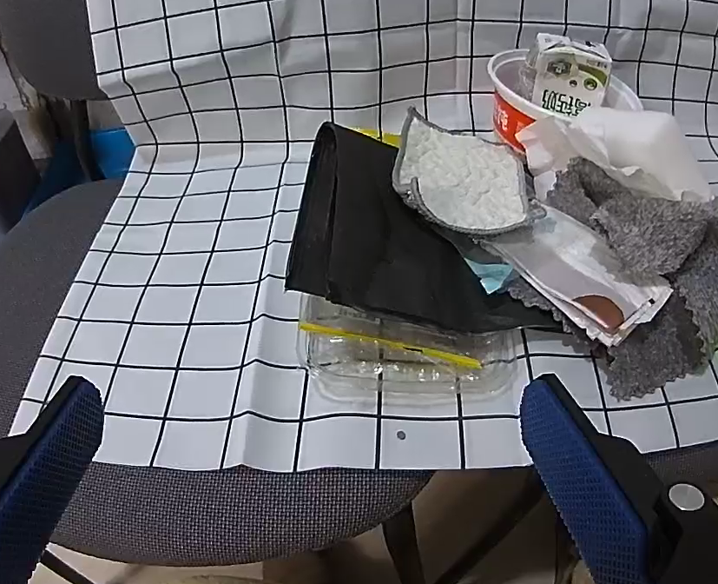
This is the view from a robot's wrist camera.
viewer distance to the grey rag at [652, 251] (centimeters): 31
sensor-to-red noodle cup distance (centimeters): 43
camera-to-milk carton distance (centimeters): 43
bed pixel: Not visible.
pixel [256, 436] distance from lens (centimeters): 31
